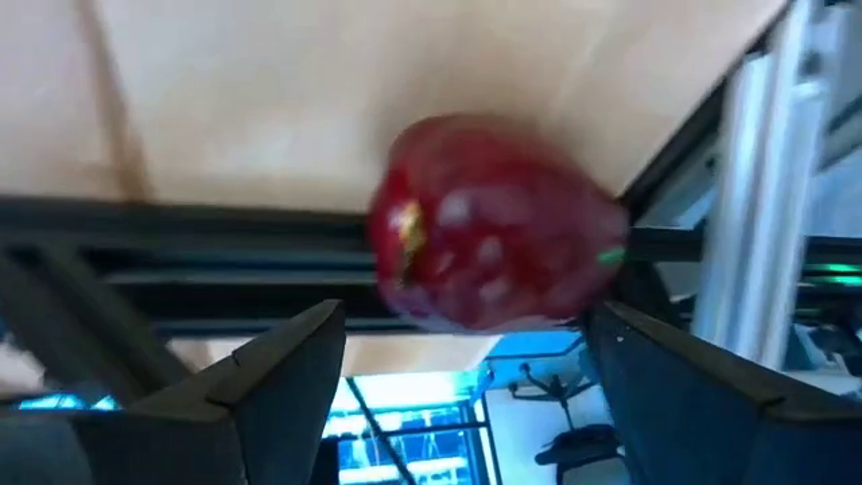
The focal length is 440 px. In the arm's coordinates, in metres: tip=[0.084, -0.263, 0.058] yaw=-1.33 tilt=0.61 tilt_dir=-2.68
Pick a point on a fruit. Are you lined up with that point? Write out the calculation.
Fruit: pixel (492, 243)
Where the gripper would land if it went straight down: (456, 244)
Offset right in the image ≈ 0.010 m
Offset up in the image ≈ 0.001 m
Image right, in the arm's axes = (cos(yaw), sin(yaw)) = (cos(-1.33), sin(-1.33)) = (0.238, -0.971)
Image up, in the arm's axes = (-sin(yaw), cos(yaw)) = (0.971, 0.238)
Move = offset right * image right + offset up * image up = 0.010 * (0.238, -0.971) + 0.001 * (0.971, 0.238) = (0.003, -0.009) m
Goal = tip + move = (0.084, -0.263) + (0.003, -0.009) = (0.087, -0.272) m
Distance to move = sqrt(0.003^2 + (-0.009)^2) = 0.009 m
Lined up (within 0.02 m)? 0.009 < 0.02, so yes
